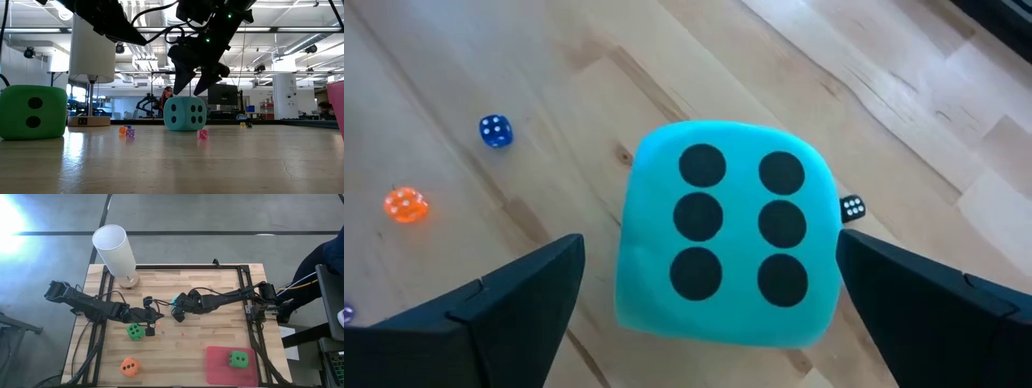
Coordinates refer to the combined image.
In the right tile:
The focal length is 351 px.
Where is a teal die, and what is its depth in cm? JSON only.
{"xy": [720, 237], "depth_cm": 11.8}
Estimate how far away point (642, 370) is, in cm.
17.6
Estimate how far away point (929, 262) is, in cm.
8.4
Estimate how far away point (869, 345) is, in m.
0.19
